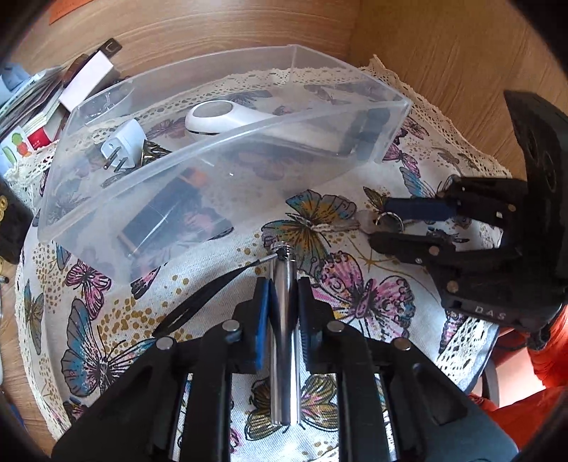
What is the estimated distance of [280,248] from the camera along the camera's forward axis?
0.423 ft

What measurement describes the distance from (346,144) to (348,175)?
0.04 metres

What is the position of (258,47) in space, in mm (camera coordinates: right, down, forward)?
(-29, -199, 176)

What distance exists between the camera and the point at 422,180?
0.20 meters

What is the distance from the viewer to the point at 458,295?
80 millimetres

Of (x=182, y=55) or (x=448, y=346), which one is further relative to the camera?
(x=182, y=55)

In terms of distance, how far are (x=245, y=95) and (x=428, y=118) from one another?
0.30m

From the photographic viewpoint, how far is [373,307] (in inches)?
4.96

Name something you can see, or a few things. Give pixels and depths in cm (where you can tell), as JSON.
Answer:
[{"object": "black battery", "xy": [163, 210], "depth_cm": 8.9}, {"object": "clear plastic bin", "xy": [220, 149]}, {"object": "keys", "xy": [376, 221], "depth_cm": 16.1}, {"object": "black strap", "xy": [198, 302], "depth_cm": 11.4}, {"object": "plug adapter", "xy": [119, 149], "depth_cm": 13.6}, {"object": "shiny metal cylinder", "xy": [282, 319], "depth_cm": 10.2}]

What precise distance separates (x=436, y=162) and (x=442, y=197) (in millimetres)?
107

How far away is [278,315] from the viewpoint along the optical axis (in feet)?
0.34

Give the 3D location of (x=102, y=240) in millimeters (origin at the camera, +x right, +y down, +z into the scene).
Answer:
(-82, 5, 73)

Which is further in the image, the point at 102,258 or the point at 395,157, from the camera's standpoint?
the point at 395,157

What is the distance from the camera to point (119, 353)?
8.7 centimetres

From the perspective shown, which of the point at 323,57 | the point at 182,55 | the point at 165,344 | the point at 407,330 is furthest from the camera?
the point at 182,55

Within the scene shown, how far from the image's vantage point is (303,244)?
0.469 ft

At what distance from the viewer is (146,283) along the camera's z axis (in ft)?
0.37

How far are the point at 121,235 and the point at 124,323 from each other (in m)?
0.06
